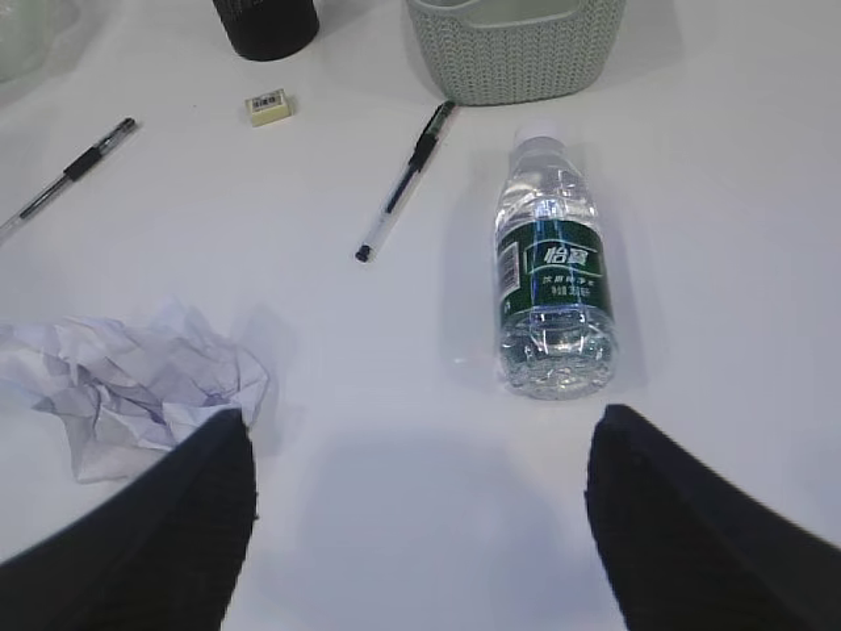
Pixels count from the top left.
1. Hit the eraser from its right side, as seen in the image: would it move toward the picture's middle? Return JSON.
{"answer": "no"}
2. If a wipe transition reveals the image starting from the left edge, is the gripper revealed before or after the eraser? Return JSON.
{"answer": "after"}
